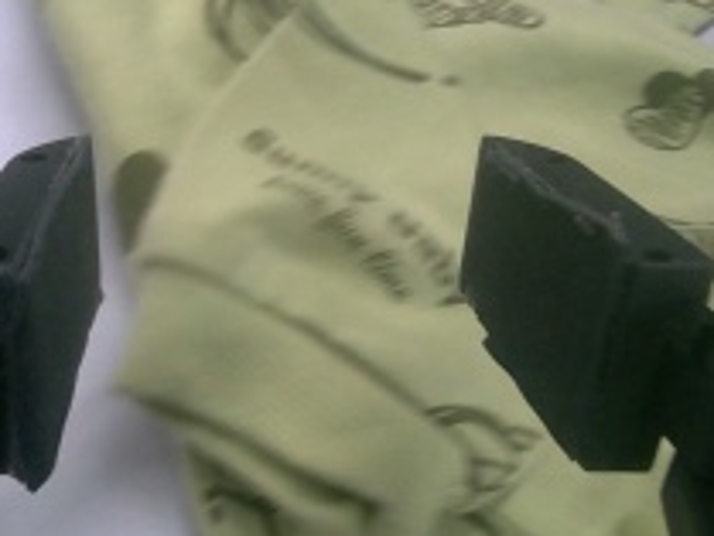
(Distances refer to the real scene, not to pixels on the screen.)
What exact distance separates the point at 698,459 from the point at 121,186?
0.111 m

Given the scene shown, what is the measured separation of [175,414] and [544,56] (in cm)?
16.1

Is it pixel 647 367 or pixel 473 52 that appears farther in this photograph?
pixel 473 52

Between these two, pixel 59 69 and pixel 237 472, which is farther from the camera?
pixel 59 69

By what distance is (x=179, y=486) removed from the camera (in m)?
0.132

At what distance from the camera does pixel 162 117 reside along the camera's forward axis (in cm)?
16.0

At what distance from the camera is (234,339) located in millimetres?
125

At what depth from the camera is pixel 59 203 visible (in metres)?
0.090

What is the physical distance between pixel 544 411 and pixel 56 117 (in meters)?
0.127

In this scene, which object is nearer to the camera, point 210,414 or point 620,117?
point 210,414

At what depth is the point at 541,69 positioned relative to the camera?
0.228m

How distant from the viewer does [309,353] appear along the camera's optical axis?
5.13 inches

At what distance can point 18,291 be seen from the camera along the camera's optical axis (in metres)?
0.074

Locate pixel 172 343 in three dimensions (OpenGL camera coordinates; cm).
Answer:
(-3.0, -1.2, -11.6)

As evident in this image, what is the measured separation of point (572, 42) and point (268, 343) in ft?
0.504

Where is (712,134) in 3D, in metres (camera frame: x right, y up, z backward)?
(0.109, 0.042, -0.252)

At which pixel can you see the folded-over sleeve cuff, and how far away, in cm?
[264, 370], 12.7 cm

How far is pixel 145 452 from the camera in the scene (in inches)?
5.27
